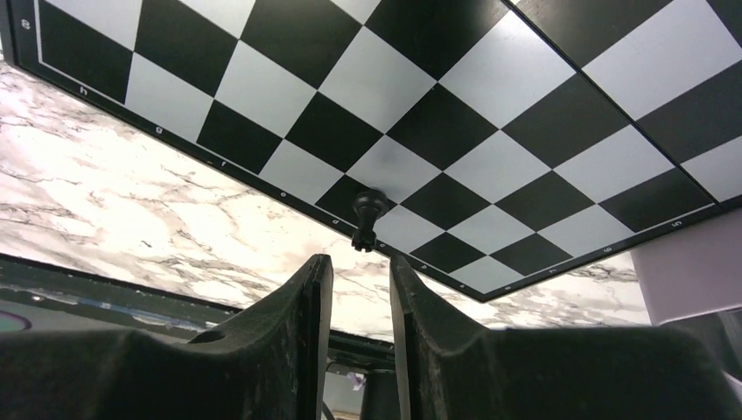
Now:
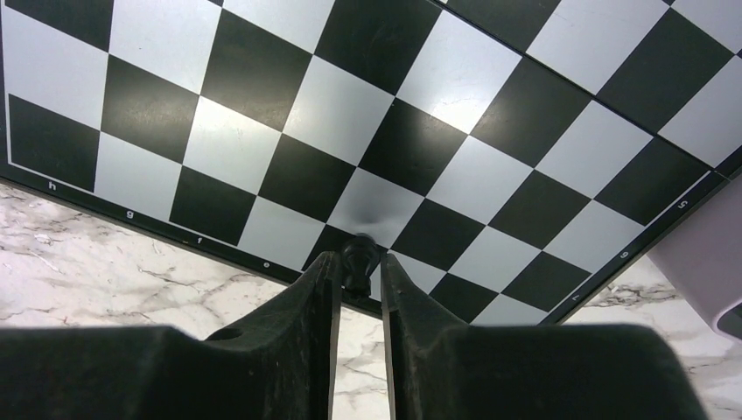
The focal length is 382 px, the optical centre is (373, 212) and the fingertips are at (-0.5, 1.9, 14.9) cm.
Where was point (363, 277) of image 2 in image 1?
[370, 233]
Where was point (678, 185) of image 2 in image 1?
[679, 208]
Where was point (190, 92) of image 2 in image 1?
[229, 35]
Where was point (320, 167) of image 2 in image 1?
[349, 127]
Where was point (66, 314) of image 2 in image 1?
[93, 189]
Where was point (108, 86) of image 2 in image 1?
[144, 12]
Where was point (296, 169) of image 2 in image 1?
[325, 124]
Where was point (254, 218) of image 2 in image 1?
[277, 156]
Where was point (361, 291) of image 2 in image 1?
[368, 244]
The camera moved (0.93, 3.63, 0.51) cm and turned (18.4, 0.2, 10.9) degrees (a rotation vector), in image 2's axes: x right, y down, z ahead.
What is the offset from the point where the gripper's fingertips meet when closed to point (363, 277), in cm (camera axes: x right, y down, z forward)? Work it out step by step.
Match in image 1: (370, 233)
Lens distortion: small
Without the rotation = (370, 233) rotated by (-18.4, -0.2, -10.9) degrees = (385, 362)
Shift in y = 362 - 277 = 85 px
Pixels from centre = 362 - 212 = 150 px
Depth = (focal length * move down - pixels from centre * move ahead) / shift = (382 * 3.63 - 150 * 0.51) / 85 = (1386.66 - 76.5) / 85 = 1310.16 / 85 = 15.4 cm
Right of the camera = (x - centre x) * depth / focal length = (363 - 373) * 15.4 / 382 = -0.4 cm
Down from the camera = (y - centre y) * depth / focal length = (277 - 212) * 15.4 / 382 = 2.6 cm
From the fingertips = (right, down, depth) - fingertips = (-0.4, 2.6, 15.4) - (-0.5, 1.9, 14.9) = (0.1, 0.7, 0.5) cm
Between the fingers? yes
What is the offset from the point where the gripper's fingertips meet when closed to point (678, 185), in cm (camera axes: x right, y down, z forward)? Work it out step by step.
Match in image 1: (679, 208)
Lens distortion: small
Without the rotation = (679, 208) rotated by (-18.4, -0.2, -10.9) degrees = (690, 273)
Shift in y = 273 - 185 = 88 px
Pixels from centre = 273 - 212 = 61 px
Depth = (focal length * move down - pixels from centre * move ahead) / shift = (382 * 3.63 - 61 * 0.51) / 88 = (1386.66 - 31.11) / 88 = 1355.55 / 88 = 15.4 cm
Right of the camera ~ 12.5 cm
Down from the camera ~ -1.1 cm
From the fingertips = (right, down, depth) - fingertips = (12.5, -1.1, 15.4) - (-0.5, 1.9, 14.9) = (13.0, -3.0, 0.5) cm
Between the fingers? no
